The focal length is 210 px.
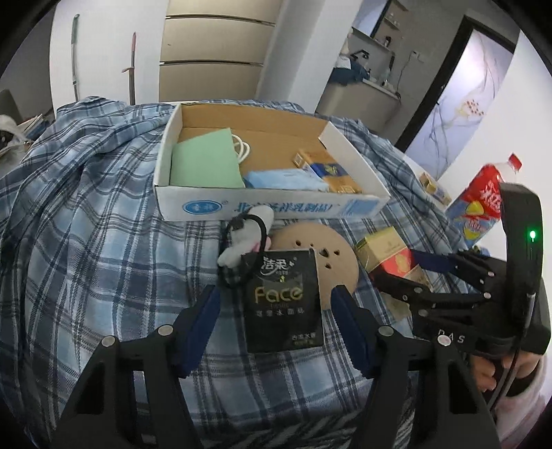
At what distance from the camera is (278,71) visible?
1.172 metres

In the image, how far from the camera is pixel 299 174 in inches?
8.23

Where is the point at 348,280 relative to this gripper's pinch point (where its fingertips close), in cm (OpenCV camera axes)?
(6.0, 0.4, 3.3)

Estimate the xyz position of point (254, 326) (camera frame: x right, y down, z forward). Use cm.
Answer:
(-1.3, 5.4, 11.3)

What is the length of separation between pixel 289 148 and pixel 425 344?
0.944 feet

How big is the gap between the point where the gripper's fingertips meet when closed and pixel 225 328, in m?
0.045

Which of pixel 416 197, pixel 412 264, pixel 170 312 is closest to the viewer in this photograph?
pixel 170 312

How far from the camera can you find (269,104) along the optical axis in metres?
0.378

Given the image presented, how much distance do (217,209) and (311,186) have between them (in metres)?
0.092

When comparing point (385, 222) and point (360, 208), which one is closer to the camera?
point (360, 208)

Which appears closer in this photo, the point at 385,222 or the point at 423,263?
the point at 423,263

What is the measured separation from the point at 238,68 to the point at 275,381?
117.4 cm

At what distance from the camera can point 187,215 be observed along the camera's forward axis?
0.162m

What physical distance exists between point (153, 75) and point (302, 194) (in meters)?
1.365

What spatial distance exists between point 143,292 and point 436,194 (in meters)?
0.541

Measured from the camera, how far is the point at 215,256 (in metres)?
0.159

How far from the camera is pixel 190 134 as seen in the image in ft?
0.827

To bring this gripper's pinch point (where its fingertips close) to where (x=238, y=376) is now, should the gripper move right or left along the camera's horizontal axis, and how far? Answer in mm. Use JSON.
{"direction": "left", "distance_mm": 24}

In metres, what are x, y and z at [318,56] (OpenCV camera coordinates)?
(0.256, -1.067, 0.931)

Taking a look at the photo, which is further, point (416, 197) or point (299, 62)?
point (299, 62)

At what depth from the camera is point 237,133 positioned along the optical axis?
281mm

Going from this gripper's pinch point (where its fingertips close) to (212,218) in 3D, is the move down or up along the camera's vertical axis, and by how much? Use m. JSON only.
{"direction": "up", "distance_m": 0.047}

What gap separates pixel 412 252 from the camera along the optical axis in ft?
0.632

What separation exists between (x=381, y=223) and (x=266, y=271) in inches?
7.67

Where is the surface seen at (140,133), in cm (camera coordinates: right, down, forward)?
(-19.0, -13.8, 22.8)

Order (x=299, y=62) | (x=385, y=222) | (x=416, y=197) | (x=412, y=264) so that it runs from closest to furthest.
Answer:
(x=412, y=264) < (x=385, y=222) < (x=416, y=197) < (x=299, y=62)

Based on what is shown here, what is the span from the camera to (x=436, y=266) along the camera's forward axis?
173mm
